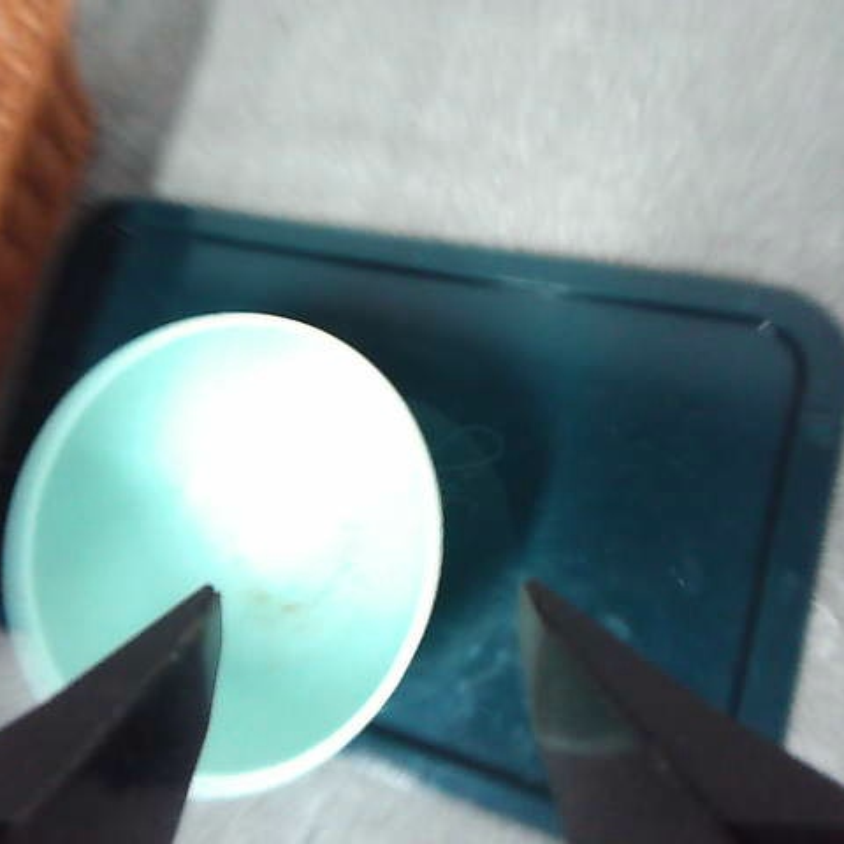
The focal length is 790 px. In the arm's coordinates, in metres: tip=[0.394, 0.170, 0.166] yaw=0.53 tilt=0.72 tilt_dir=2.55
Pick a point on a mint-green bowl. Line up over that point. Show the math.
Mint-green bowl: at (236, 452)
Where the gripper would land: (514, 624)
Gap right in the image ≈ -0.086 m
Gap up in the image ≈ 0.055 m
Image right, in the arm's axes = (cos(yaw), sin(yaw)) = (cos(0.53), sin(0.53)) = (0.863, 0.506)
Image up, in the arm's axes = (-sin(yaw), cos(yaw)) = (-0.506, 0.863)
Move = gap right × image right + gap up × image up = -0.086 × (0.863, 0.506) + 0.055 × (-0.506, 0.863) = (-0.102, 0.004) m
New position = tip + move = (0.394, 0.170) + (-0.102, 0.004) = (0.292, 0.174) m
Length of the move = √((-0.102)² + 0.004²) = 0.102 m
Already lined up (within 0.02 m)? 0.102 ≥ 0.02, so no
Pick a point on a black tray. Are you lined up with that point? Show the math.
Black tray: at (635, 426)
Where the gripper would land: (514, 624)
Gap right in the image ≈ 0.038 m
Gap up in the image ≈ 0.058 m
Image right, in the arm's axes = (cos(yaw), sin(yaw)) = (cos(0.53), sin(0.53)) = (0.863, 0.506)
Image up, in the arm's axes = (-sin(yaw), cos(yaw)) = (-0.506, 0.863)
Move = gap right × image right + gap up × image up = 0.038 × (0.863, 0.506) + 0.058 × (-0.506, 0.863) = (0.003, 0.069) m
New position = tip + move = (0.394, 0.170) + (0.003, 0.069) = (0.397, 0.239) m
Length of the move = √(0.003² + 0.069²) = 0.069 m
Lined up (within 0.02 m)? 0.069 ≥ 0.02, so no
